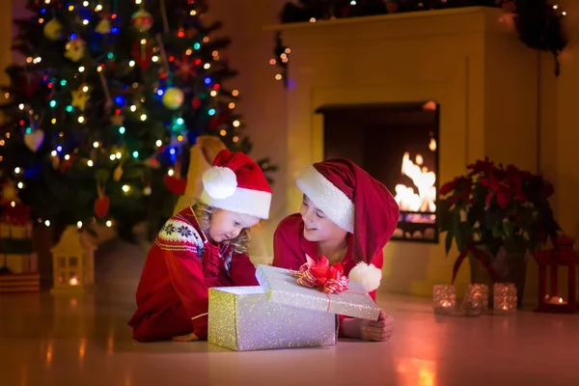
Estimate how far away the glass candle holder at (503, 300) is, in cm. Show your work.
Opposite edges: (505, 283), (505, 313)
Physical span ≈ 14.9 cm
Span in the image = 313 − 283 = 30 px
Focal length ≈ 980 px
Distance from the camera = focal length × physical span ÷ span in the image = 980 × 14.9 ÷ 30 = 486.7 cm
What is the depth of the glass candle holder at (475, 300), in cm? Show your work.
Opposite edges: (475, 283), (475, 316)
Physical span ≈ 15.5 cm
Span in the image = 316 − 283 = 33 px
Distance from the camera = focal length × physical span ÷ span in the image = 980 × 15.5 ÷ 33 = 460.3 cm
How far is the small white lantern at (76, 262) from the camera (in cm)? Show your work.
Opposite edges: (73, 225), (73, 290)
Physical span ≈ 37.1 cm
Span in the image = 290 − 225 = 65 px
Distance from the camera = focal length × physical span ÷ span in the image = 980 × 37.1 ÷ 65 = 559.4 cm
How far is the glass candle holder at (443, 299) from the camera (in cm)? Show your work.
Opposite edges: (444, 284), (444, 314)
Physical span ≈ 14.3 cm
Span in the image = 314 − 284 = 30 px
Distance from the camera = focal length × physical span ÷ span in the image = 980 × 14.3 ÷ 30 = 467.1 cm
